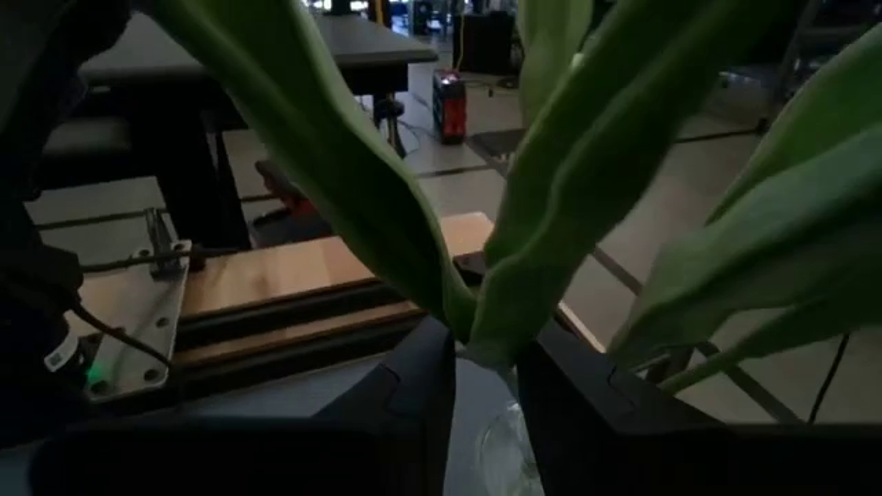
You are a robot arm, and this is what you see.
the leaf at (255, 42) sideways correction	Left 3.6 cm
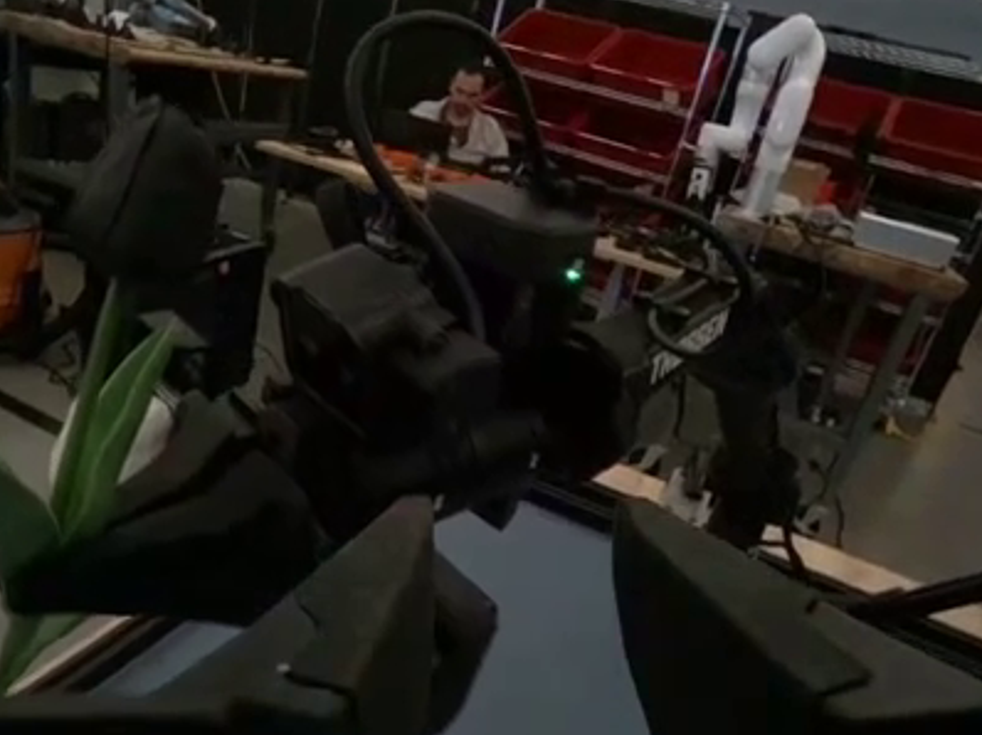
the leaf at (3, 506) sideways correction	Left 12.7 cm
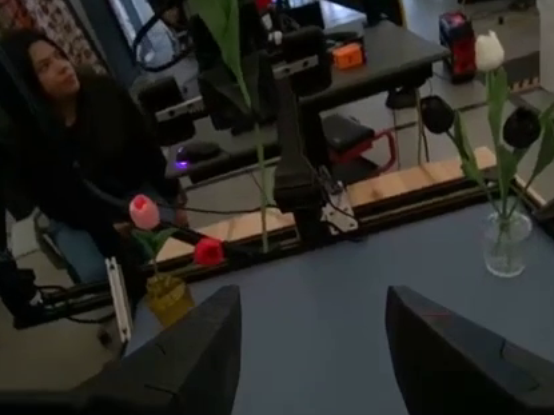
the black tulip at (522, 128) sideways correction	Right 23.1 cm
